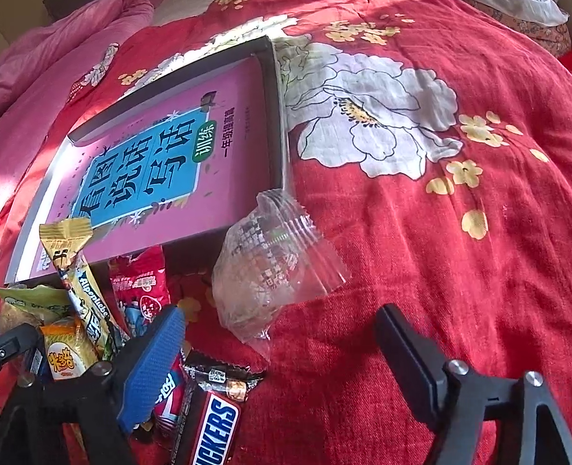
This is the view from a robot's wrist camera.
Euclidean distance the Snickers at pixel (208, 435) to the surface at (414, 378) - 3.9 inches
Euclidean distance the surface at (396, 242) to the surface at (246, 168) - 4.3 inches
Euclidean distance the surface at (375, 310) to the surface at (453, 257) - 1.9 inches
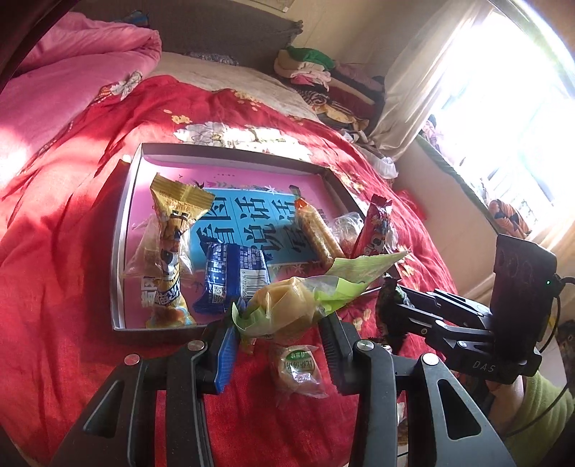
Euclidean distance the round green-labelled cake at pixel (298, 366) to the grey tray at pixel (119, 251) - 6.6 inches
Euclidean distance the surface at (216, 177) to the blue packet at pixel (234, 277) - 6.3 inches
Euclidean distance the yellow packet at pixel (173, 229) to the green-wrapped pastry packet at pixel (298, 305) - 3.0 inches
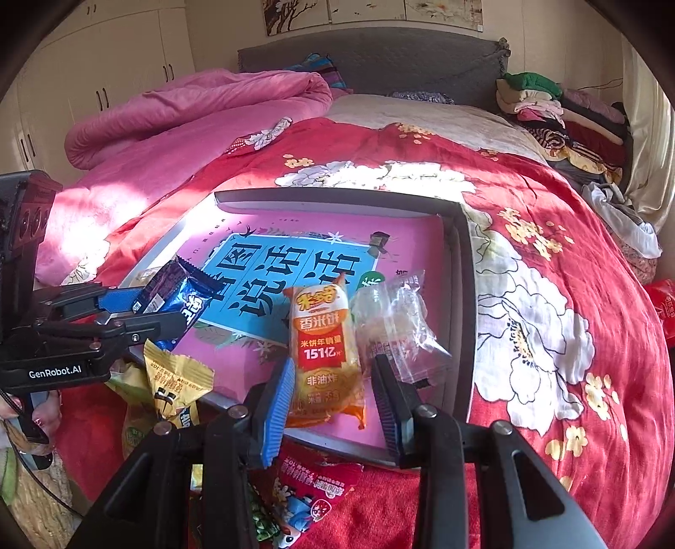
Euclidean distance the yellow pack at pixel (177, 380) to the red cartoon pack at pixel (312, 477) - 2.9 inches
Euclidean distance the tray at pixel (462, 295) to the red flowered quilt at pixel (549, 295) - 3.7 inches
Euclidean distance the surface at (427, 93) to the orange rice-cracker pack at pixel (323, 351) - 73.3 inches
